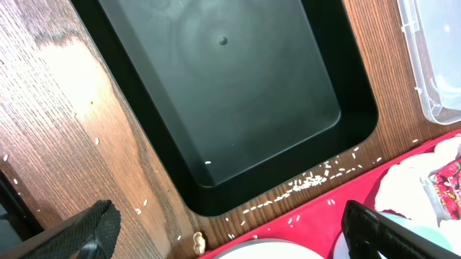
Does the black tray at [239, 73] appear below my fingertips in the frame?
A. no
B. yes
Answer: A
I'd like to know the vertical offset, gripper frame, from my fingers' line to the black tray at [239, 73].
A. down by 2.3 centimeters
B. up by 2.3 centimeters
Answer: B
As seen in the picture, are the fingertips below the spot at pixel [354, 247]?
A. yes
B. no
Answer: B
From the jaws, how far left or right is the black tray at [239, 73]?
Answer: right by 0.9 centimeters
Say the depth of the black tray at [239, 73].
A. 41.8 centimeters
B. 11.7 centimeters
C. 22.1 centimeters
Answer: C
